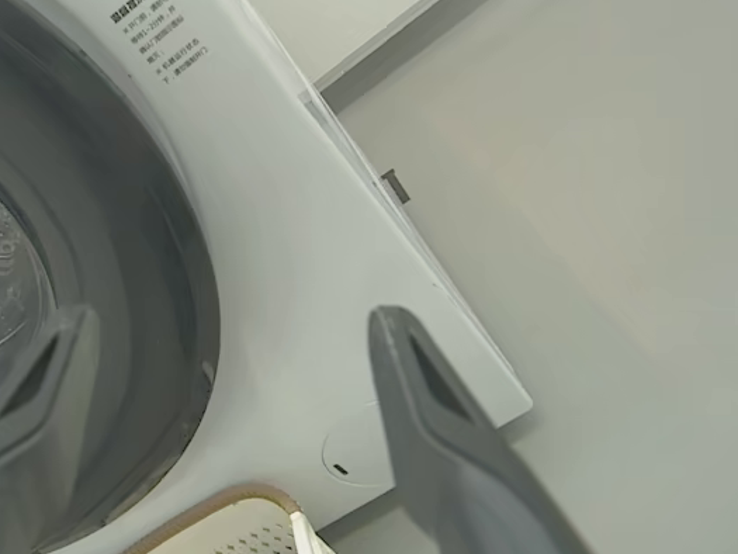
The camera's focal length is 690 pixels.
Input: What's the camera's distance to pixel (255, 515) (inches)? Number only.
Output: 20.4
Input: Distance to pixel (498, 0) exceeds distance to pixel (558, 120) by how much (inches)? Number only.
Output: 9.6
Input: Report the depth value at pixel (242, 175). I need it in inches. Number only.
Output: 15.2
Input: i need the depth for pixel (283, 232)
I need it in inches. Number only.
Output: 16.3
